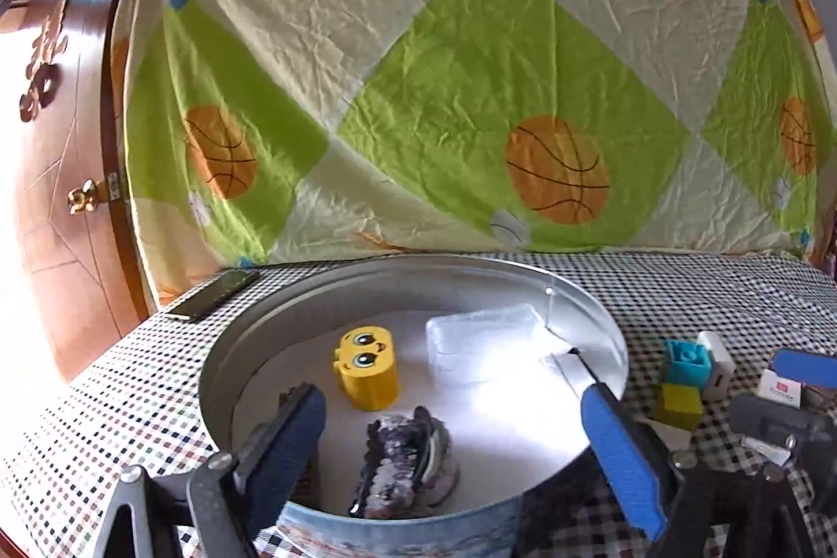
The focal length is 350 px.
* **nearer item, the basketball-print sheet located at x=338, y=77 vs the yellow face block located at x=363, y=359:** The yellow face block.
* **the yellow cube located at x=678, y=403 or the dark phone farther away:** The dark phone.
* **the yellow face block located at x=363, y=359 width estimate:** 4.1cm.
